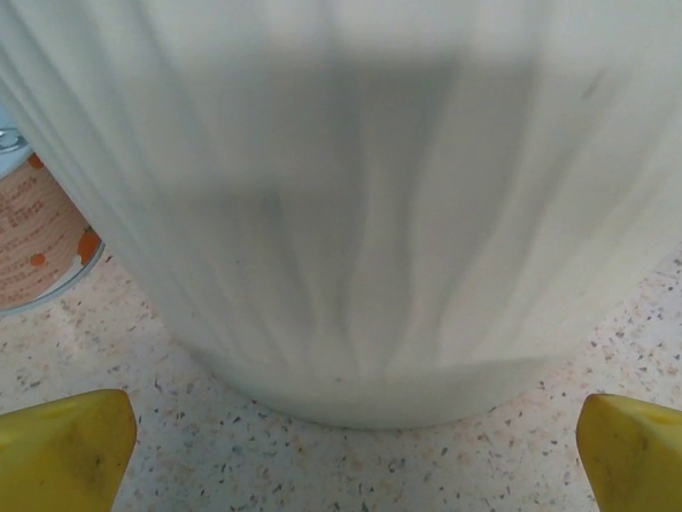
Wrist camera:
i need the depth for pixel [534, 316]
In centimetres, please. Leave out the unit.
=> 9.7
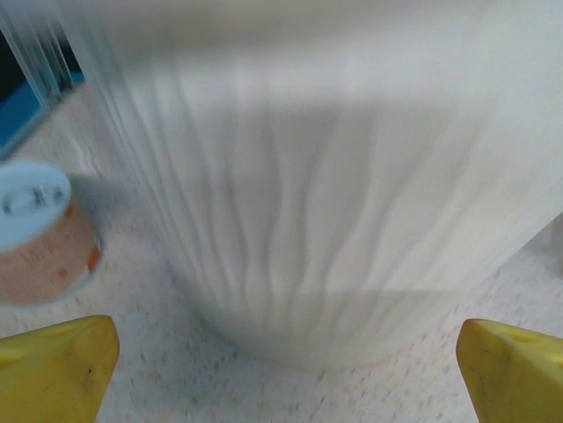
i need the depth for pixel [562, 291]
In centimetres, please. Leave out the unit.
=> 25.5
